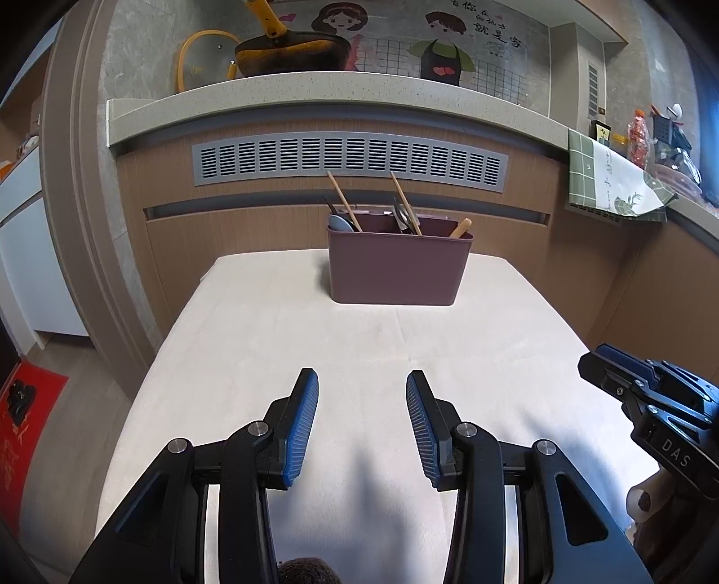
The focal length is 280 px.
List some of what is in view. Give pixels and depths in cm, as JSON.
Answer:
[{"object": "utensil caddy", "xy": [398, 265], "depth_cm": 34.1}]

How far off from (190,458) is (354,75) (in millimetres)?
477

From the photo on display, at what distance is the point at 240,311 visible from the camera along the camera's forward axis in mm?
347

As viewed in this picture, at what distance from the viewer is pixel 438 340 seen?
1.051 ft

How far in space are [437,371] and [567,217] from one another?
54.4 centimetres

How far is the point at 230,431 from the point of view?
20.5 cm

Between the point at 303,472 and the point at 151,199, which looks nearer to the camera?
the point at 303,472

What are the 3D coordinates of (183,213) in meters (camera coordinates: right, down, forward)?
(-0.350, -0.177, 0.446)

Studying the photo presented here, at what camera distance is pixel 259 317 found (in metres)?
0.340

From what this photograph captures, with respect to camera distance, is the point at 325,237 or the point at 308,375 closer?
the point at 308,375

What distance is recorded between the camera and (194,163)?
38.7 cm

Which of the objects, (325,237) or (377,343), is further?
(325,237)

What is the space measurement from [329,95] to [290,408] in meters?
0.437

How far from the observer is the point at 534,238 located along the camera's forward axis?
527 mm

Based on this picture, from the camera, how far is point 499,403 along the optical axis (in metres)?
0.242

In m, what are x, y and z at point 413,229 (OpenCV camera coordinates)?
(0.073, -0.101, 0.365)

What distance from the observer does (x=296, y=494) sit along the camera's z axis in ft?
0.546

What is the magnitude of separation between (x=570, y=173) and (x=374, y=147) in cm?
41.5
